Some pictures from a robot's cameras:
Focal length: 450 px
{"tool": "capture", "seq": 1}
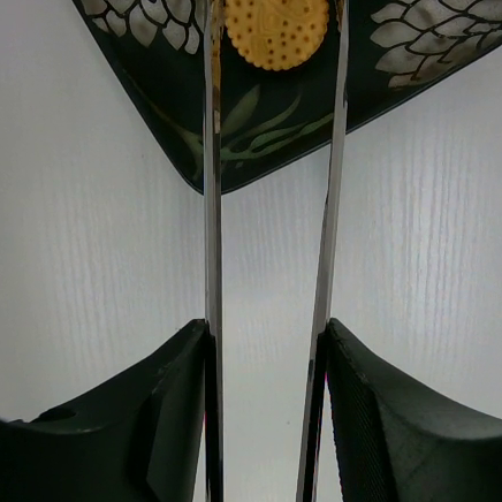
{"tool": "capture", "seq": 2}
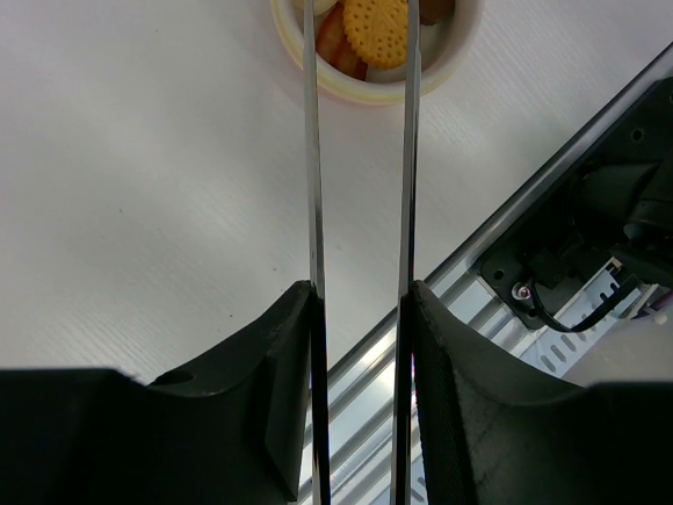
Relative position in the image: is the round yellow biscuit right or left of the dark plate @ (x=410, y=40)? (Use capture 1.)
left

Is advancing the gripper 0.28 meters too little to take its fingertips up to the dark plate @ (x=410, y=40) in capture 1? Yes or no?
no

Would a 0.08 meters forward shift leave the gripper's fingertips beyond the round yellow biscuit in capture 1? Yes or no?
no

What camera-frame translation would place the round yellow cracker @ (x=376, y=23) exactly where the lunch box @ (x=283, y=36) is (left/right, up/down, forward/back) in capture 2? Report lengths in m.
left: 0.049 meters, down: 0.013 meters, back: 0.014 meters

